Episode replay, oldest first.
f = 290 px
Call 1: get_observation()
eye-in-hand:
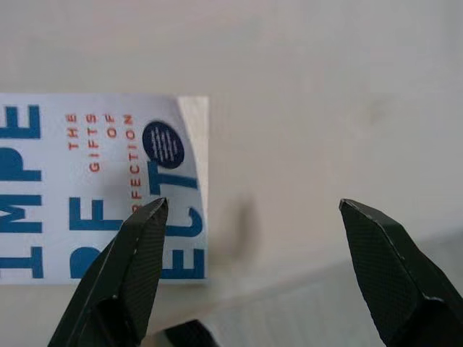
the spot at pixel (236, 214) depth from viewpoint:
18.5 centimetres
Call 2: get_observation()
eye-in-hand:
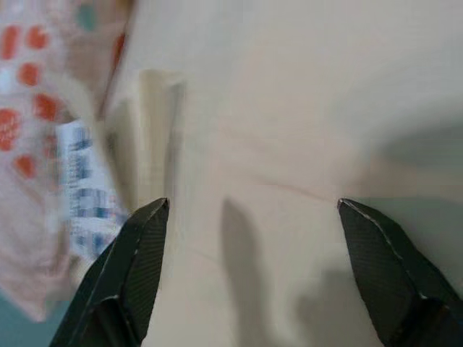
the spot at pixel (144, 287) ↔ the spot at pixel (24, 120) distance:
36.8 centimetres
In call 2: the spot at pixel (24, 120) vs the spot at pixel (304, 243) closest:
The spot at pixel (304, 243)
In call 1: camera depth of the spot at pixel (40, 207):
15.6 centimetres
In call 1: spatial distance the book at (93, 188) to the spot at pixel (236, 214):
8.5 centimetres
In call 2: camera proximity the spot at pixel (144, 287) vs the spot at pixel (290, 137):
The spot at pixel (144, 287)
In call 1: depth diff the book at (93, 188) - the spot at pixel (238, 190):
-2.8 centimetres
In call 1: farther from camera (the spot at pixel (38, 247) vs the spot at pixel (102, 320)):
The spot at pixel (38, 247)
